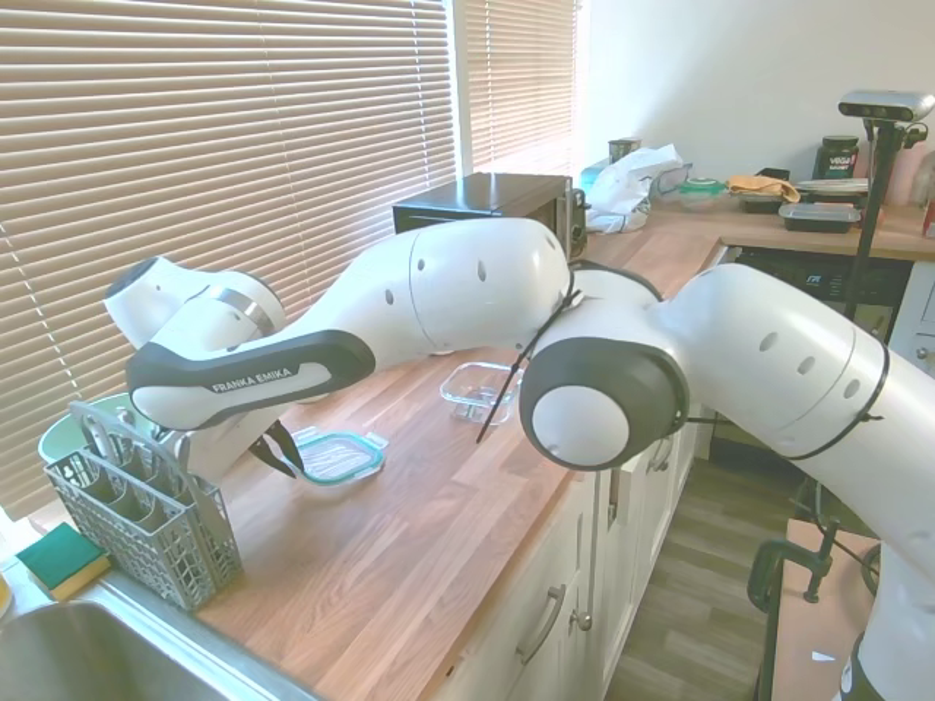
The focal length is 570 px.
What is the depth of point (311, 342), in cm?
46.7
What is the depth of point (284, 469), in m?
0.80
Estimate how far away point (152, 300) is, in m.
0.59
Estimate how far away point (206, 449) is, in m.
0.70
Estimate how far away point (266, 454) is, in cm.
77.1
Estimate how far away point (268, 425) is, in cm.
76.3
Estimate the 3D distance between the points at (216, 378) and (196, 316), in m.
0.10
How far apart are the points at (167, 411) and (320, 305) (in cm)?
18.3
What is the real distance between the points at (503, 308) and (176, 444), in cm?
45.8
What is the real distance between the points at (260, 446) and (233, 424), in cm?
6.0
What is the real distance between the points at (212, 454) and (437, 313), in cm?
41.7
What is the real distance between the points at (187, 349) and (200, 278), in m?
0.11
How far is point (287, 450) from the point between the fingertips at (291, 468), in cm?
4.0
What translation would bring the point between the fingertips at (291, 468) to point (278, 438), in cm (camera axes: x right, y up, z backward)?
-0.5, 4.8, 4.1
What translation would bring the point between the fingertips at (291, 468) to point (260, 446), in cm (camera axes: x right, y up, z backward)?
-2.2, 4.1, 5.9
